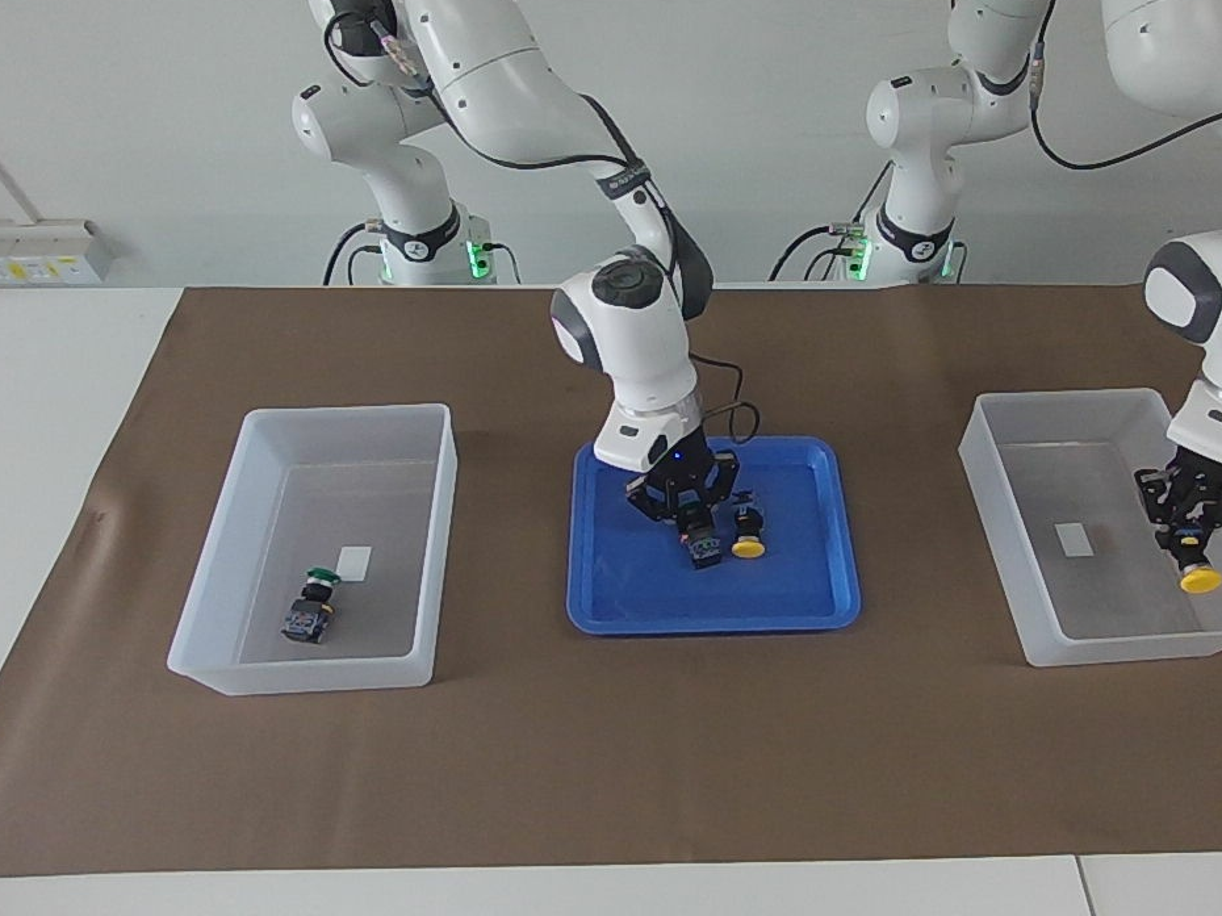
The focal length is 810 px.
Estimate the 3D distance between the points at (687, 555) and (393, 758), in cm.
38.4
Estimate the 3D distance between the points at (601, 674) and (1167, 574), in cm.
69.4
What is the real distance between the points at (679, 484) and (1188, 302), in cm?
53.1
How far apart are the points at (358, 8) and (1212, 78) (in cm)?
79.8
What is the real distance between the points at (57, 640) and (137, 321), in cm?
49.9
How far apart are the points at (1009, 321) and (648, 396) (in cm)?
67.9
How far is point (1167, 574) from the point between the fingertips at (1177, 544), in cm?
11.2
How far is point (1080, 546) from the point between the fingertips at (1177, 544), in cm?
11.5
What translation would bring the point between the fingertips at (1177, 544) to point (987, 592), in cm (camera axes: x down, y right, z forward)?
6.4, -18.7, 6.2
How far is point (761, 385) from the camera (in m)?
1.137
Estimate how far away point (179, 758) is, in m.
0.824
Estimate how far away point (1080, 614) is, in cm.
94.0
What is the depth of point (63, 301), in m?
1.199
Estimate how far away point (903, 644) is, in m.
0.918
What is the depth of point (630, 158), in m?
0.832
